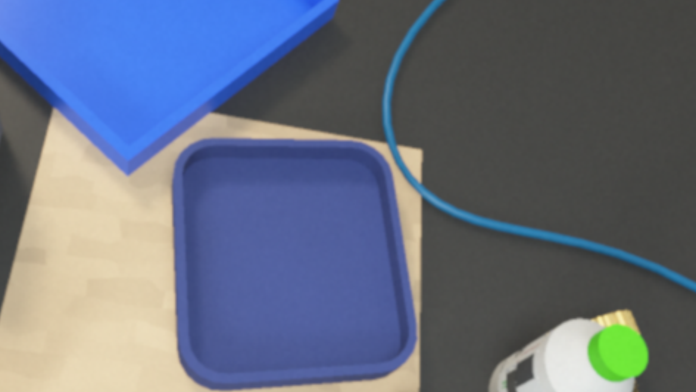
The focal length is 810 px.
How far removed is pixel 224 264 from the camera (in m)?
0.53

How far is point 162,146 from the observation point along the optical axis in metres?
0.56

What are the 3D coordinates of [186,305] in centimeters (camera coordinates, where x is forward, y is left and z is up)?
(49.6, 9.9, -6.7)

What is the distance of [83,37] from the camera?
0.58 m

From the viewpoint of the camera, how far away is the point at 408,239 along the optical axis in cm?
57.7

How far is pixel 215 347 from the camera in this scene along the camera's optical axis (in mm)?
507

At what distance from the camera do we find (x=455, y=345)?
0.55 meters

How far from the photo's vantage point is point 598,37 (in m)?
0.71

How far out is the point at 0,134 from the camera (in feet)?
1.75

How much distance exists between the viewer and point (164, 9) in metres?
0.61
